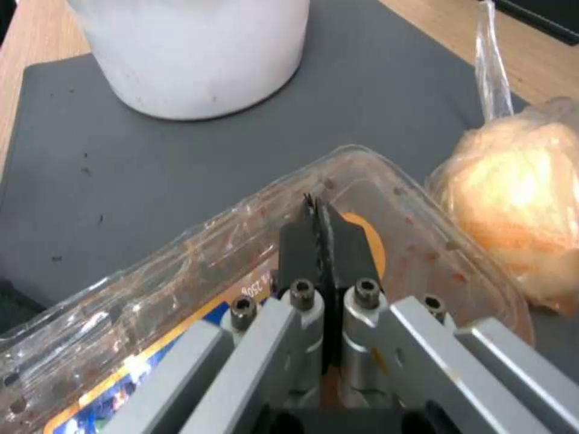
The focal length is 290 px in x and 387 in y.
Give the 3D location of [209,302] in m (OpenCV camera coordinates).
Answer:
(-0.042, 0.034, 0.153)

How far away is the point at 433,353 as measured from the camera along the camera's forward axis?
68 millimetres

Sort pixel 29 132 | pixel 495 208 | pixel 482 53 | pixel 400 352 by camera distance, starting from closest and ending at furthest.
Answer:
pixel 400 352
pixel 495 208
pixel 482 53
pixel 29 132

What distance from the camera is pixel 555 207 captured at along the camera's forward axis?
12.2 cm

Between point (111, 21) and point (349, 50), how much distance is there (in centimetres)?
19.8

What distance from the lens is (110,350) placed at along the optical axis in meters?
0.140

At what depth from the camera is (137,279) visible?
158mm

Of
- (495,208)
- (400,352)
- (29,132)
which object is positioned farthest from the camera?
(29,132)

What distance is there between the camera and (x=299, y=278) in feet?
0.352

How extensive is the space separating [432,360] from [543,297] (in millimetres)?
105

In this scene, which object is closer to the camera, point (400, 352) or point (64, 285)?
point (400, 352)

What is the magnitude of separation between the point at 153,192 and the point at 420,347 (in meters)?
0.179

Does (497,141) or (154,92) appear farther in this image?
(154,92)

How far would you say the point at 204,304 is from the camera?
0.503 ft

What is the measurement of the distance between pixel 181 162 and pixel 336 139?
4.42 inches

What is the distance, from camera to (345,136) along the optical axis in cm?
21.6

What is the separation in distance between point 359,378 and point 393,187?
3.92 inches

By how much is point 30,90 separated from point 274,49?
234 millimetres

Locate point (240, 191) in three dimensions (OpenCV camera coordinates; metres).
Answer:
(-0.032, -0.011, 0.192)

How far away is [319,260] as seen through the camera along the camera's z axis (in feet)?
0.376

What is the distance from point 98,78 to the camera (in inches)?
11.07

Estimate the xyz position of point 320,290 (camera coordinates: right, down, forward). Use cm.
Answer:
(1.0, 2.0, 10.3)

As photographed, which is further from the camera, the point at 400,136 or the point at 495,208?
the point at 400,136
